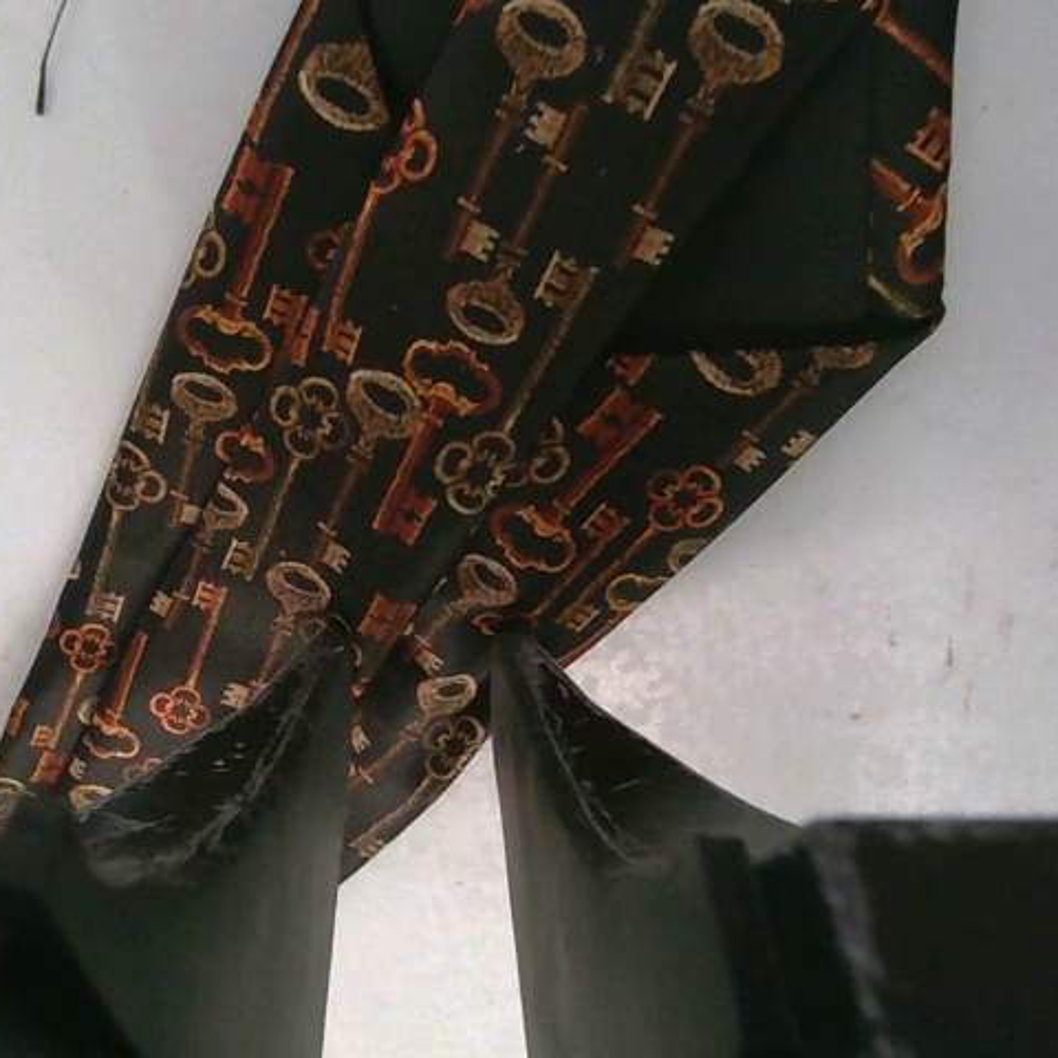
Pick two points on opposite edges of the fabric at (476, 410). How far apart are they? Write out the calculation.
True size ≈ 8.0 cm
Opposite edges: (181, 293), (736, 513)
Size in the image = √((736 - 181)² + (513 - 293)²) = 597 px
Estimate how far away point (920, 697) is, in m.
0.144
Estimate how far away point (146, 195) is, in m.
0.122
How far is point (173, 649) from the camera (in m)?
0.159
